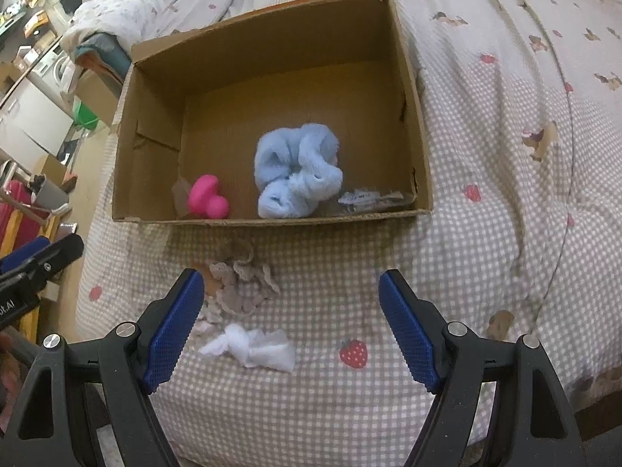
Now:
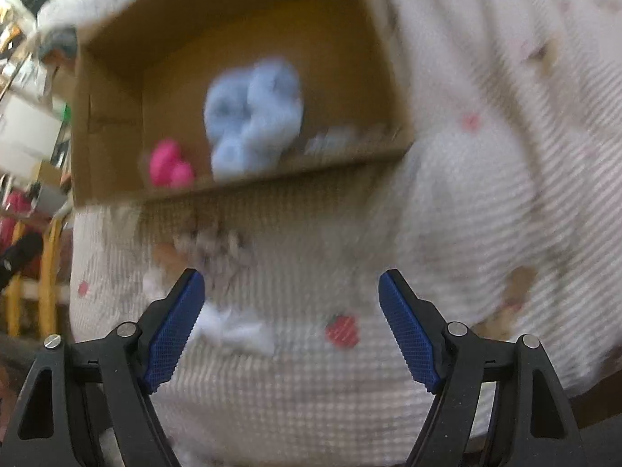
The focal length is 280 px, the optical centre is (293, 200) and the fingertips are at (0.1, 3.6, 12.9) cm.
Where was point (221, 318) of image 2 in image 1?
[248, 337]
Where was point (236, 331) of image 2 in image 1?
[262, 349]
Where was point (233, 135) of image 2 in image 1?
[281, 184]
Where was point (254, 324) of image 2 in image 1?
[278, 344]
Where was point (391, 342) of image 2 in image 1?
[395, 364]
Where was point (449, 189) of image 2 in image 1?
[453, 245]
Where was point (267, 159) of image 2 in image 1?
[308, 208]
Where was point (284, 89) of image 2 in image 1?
[330, 150]
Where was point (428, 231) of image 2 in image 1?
[432, 278]
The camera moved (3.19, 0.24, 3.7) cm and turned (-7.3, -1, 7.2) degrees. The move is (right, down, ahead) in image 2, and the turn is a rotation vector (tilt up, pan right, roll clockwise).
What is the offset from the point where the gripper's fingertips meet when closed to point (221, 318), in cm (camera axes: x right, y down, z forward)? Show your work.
Match in image 1: (248, 337)
Lens distortion: too large to triangulate
Estimated depth: about 18.7 cm
Right of the camera: about -5.3 cm
Down from the camera: about 8.6 cm
Offset = (right, down, depth) - fingertips = (-5.3, 8.6, 18.7) - (0.1, 3.6, 12.9) = (-5.4, 5.0, 5.8) cm
If I closed now, would that point be between the fingertips? no
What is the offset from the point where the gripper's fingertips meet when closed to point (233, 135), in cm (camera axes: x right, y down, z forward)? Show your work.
Match in image 1: (281, 184)
Lens distortion: small
With the camera's turn undone = (281, 184) rotated by (7.3, 1, -7.2) degrees = (282, 149)
Disparity in x = 282 - 233 = 49 px
Pixels from centre = 282 - 293 = -11 px
Depth = (focal length * move right - pixels from centre * move ahead) / disparity = (280 * 3.19 - (-11) * 3.7) / 49 = (893.2 - (-40.7)) / 49 = 933.9 / 49 = 19.1 cm
Right of the camera: about -4.3 cm
Down from the camera: about -4.6 cm
Offset = (right, down, depth) - fingertips = (-4.3, -4.6, 19.1) - (0.1, 3.6, 12.9) = (-4.4, -8.2, 6.2) cm
If I closed now, would that point be between the fingertips? no
